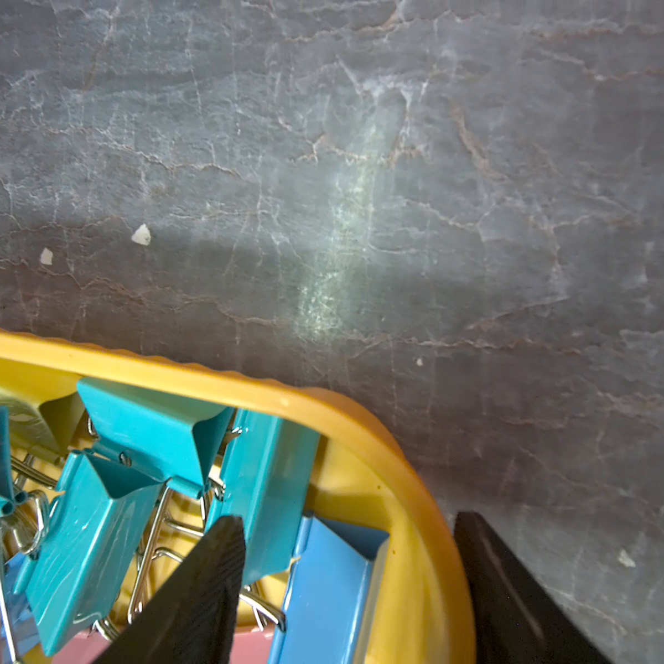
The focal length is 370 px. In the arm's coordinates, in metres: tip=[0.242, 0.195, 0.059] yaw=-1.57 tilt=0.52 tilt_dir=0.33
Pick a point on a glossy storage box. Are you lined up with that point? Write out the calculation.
Glossy storage box: at (367, 489)
Where the gripper would land: (367, 475)
Gap right in the picture ≈ 0.000 m
Gap up in the picture ≈ -0.005 m
Picture right, in the arm's axes = (cos(yaw), sin(yaw)) = (cos(-1.57), sin(-1.57)) = (0.001, -1.000)
Picture up, in the arm's axes = (-sin(yaw), cos(yaw)) = (1.000, 0.001)
Move = gap right × picture right + gap up × picture up = 0.000 × (0.001, -1.000) + (-0.005) × (1.000, 0.001) = (-0.005, 0.000) m
Goal = tip + move = (0.242, 0.195) + (-0.005, 0.000) = (0.237, 0.195) m
Distance to move = √((-0.005)² + 0.000²) = 0.005 m
Lined up (within 0.02 m)? 0.005 < 0.02, so yes
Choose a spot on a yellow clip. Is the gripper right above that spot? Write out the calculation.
Yellow clip: at (35, 390)
Where the gripper would land: (367, 475)
Gap right in the picture ≈ -0.123 m
Gap up in the picture ≈ 0.028 m
Picture right, in the arm's axes = (cos(yaw), sin(yaw)) = (cos(-1.57), sin(-1.57)) = (0.001, -1.000)
Picture up, in the arm's axes = (-sin(yaw), cos(yaw)) = (1.000, 0.001)
Move = gap right × picture right + gap up × picture up = -0.123 × (0.001, -1.000) + 0.028 × (1.000, 0.001) = (0.028, 0.123) m
Goal = tip + move = (0.242, 0.195) + (0.028, 0.123) = (0.270, 0.318) m
Distance to move = √(0.028² + 0.123²) = 0.126 m
Lined up (within 0.02 m)? 0.126 ≥ 0.02, so no
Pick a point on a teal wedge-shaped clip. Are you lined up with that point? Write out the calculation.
Teal wedge-shaped clip: at (164, 432)
Where the gripper would land: (367, 475)
Gap right in the picture ≈ -0.066 m
Gap up in the picture ≈ 0.018 m
Picture right, in the arm's axes = (cos(yaw), sin(yaw)) = (cos(-1.57), sin(-1.57)) = (0.001, -1.000)
Picture up, in the arm's axes = (-sin(yaw), cos(yaw)) = (1.000, 0.001)
Move = gap right × picture right + gap up × picture up = -0.066 × (0.001, -1.000) + 0.018 × (1.000, 0.001) = (0.018, 0.066) m
Goal = tip + move = (0.242, 0.195) + (0.018, 0.066) = (0.260, 0.261) m
Distance to move = √(0.018² + 0.066²) = 0.068 m
Lined up (within 0.02 m)? 0.068 ≥ 0.02, so no
